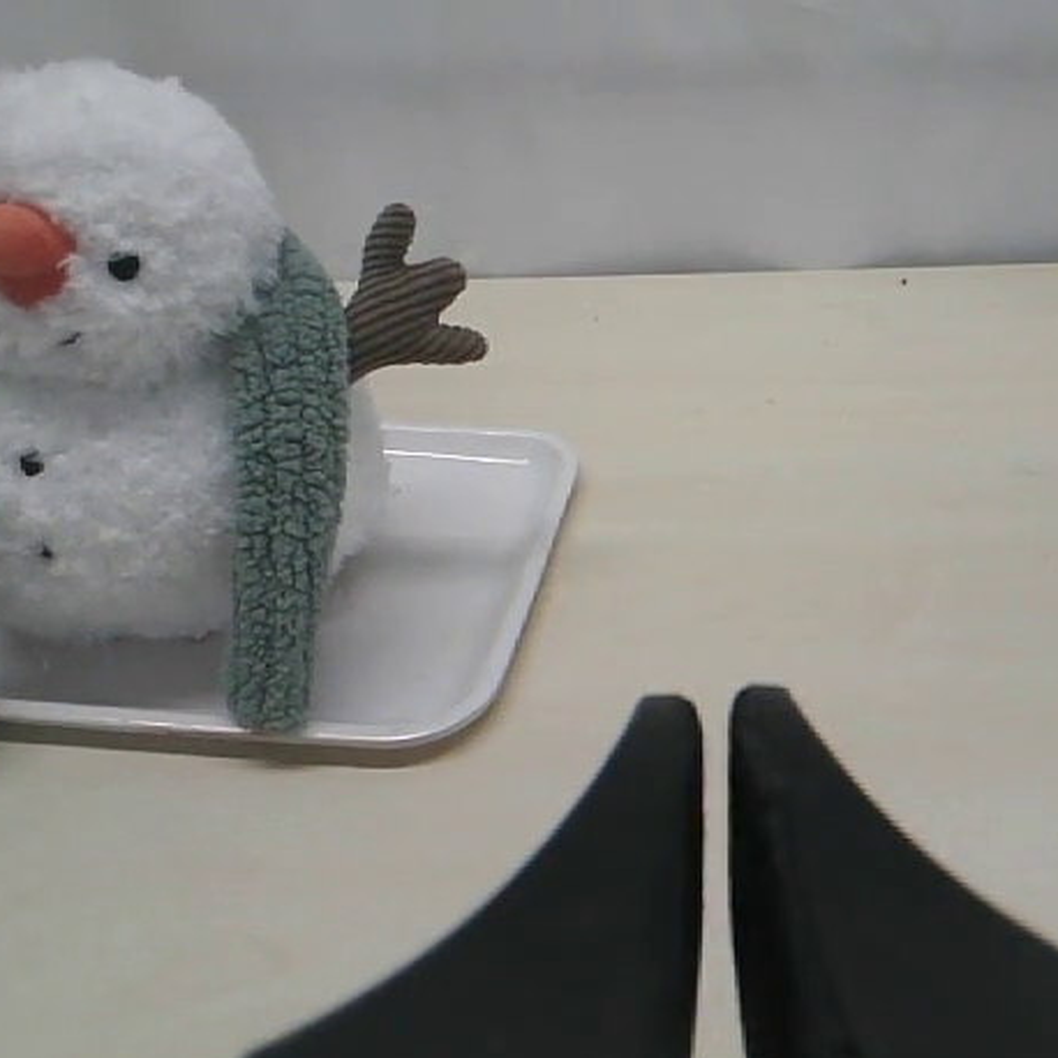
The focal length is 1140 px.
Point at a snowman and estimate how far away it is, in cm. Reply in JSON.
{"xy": [167, 472], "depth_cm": 35.6}
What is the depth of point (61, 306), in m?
0.330
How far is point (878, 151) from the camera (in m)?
0.662
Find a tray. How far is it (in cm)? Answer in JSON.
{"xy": [428, 611], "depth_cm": 42.6}
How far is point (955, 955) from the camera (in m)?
0.067
